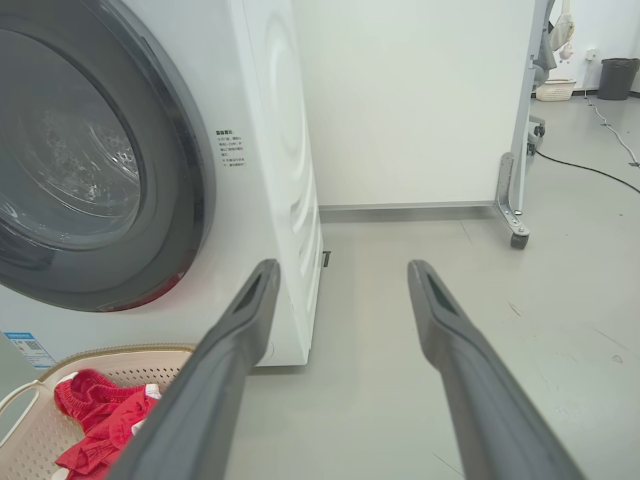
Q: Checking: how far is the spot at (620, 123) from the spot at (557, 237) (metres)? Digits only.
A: 1.508
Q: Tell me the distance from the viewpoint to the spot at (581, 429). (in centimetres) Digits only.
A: 48.3
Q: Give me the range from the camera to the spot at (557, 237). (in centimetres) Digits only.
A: 92.5
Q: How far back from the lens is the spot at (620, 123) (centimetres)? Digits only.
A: 178.7
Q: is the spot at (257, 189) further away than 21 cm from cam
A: Yes.
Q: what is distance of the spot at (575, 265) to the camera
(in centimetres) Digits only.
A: 81.7
